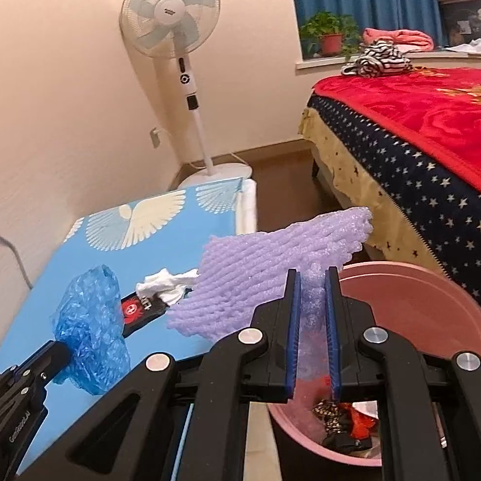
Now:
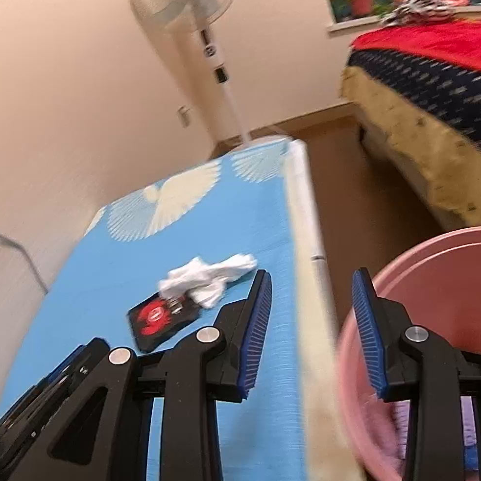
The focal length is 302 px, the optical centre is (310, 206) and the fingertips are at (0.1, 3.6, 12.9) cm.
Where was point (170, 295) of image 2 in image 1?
[144, 295]
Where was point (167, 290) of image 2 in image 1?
[142, 291]
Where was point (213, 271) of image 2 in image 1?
[176, 279]
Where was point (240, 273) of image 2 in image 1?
[195, 283]
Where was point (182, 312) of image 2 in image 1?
[152, 308]
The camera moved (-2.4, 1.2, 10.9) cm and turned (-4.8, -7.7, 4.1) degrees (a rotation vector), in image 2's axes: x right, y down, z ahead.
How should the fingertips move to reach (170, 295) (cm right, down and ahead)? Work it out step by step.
In image 1: (144, 295)
Lens distortion: too large to triangulate
Estimated depth ≈ 26.3 cm
Right of the camera ≈ -13.7 cm
Down from the camera ≈ 8.7 cm
Offset = (right, down, depth) - fingertips = (-13.7, 8.7, 26.3) - (0.1, 3.6, 12.9) = (-13.8, 5.1, 13.4) cm
Between the fingers? no
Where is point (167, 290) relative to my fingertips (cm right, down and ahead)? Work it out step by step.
In image 1: (142, 291)
Lens distortion: too large to triangulate
Estimated depth ≈ 25.8 cm
Right of the camera ≈ -13.7 cm
Down from the camera ≈ 8.0 cm
Offset = (right, down, depth) - fingertips = (-13.7, 8.0, 25.8) - (0.1, 3.6, 12.9) = (-13.8, 4.4, 12.9) cm
Between the fingers? no
